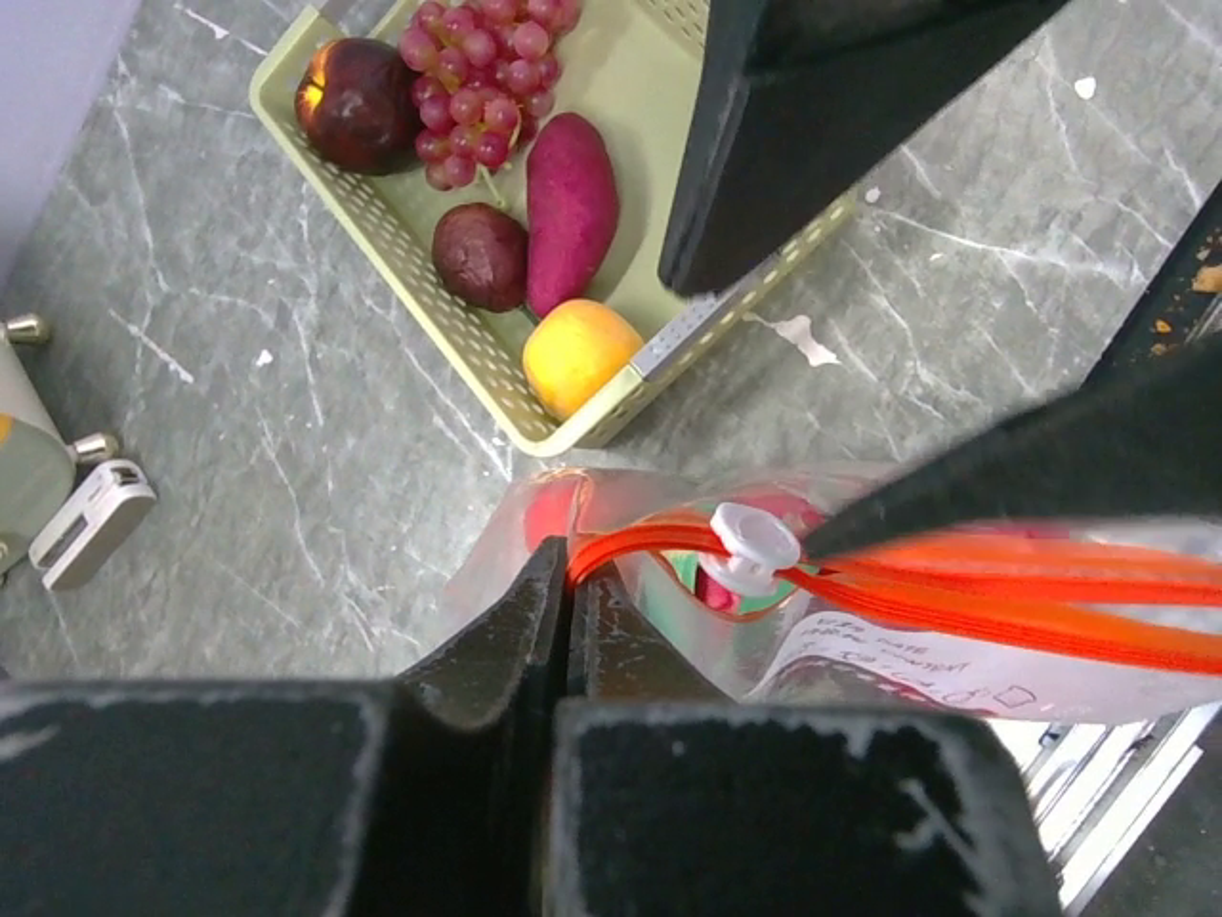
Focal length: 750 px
**Question:** To pick up the dark red apple located at 358,115, how wide is it across (metres)?
**Answer:** About 0.069m, judging by the image.

**Question:** closer one? the orange located at 583,342 / the white slider located at 760,545
**Answer:** Should be the white slider.

